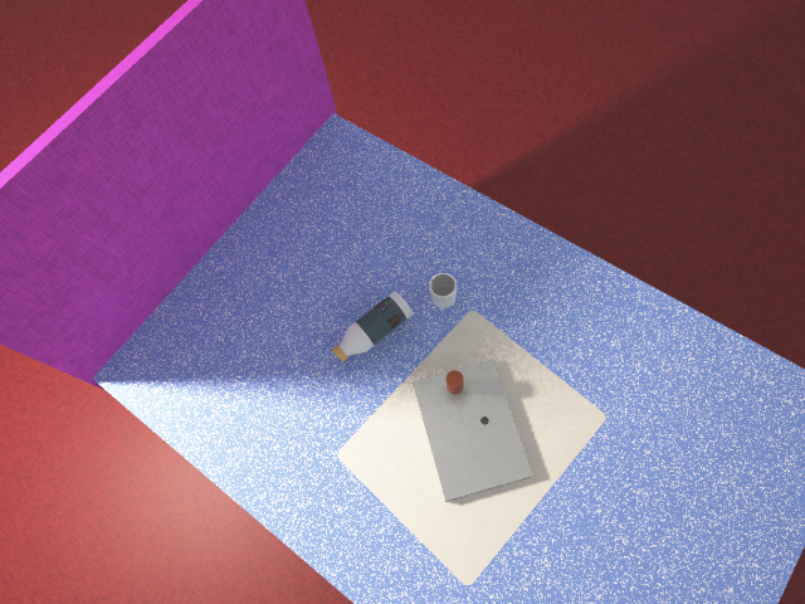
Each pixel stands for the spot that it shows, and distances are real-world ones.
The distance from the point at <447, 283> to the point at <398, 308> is 112 mm.
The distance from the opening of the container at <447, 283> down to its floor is 52 mm.
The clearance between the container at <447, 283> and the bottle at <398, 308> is 46 mm.
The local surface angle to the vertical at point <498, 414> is 90°.
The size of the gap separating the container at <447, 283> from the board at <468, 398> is 121 mm.
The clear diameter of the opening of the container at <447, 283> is 43 mm.
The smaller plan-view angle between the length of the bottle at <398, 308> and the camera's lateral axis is 40°.
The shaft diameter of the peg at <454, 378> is 29 mm.
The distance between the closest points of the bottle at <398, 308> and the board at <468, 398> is 94 mm.
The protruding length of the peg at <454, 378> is 49 mm.
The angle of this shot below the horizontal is 67°.
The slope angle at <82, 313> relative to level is 90°.
